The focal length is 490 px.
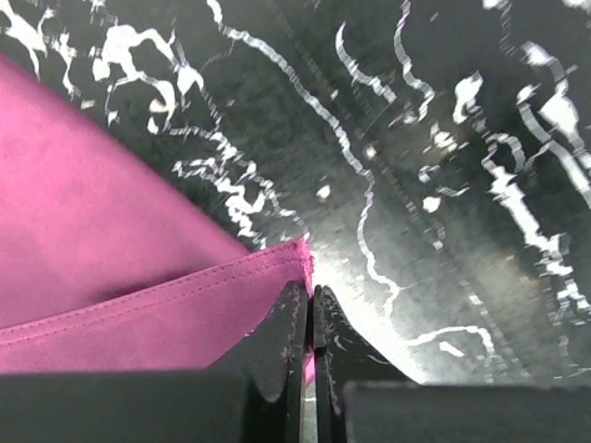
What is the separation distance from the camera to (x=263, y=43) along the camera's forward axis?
0.696ft

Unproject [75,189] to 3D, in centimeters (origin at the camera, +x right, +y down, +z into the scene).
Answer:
(-8.1, -1.2, 18.2)

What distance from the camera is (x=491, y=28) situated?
226mm

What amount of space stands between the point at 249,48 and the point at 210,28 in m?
0.02

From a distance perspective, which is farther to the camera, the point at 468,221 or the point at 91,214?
the point at 468,221

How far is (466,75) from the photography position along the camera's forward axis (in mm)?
222

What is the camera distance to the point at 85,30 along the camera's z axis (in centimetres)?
20.3

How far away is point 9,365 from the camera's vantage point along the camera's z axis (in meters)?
0.18

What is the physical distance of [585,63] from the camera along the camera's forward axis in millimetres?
231

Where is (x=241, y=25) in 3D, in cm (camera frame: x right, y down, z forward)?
(-2.3, -8.4, 21.2)

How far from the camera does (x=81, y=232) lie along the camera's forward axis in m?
0.18

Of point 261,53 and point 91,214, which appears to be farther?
point 261,53

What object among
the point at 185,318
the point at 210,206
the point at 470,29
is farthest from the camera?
the point at 470,29

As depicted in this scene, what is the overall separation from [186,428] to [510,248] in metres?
0.21

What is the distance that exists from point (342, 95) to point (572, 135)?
114 mm

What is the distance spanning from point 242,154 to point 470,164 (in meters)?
0.10

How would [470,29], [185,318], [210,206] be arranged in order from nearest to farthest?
[185,318], [210,206], [470,29]

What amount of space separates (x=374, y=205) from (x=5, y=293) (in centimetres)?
14.9

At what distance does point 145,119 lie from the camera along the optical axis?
0.666ft

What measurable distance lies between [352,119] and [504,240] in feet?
0.29

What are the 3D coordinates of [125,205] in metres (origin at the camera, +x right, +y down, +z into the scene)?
(-0.063, -0.006, 0.183)

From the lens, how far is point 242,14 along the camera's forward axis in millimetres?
212
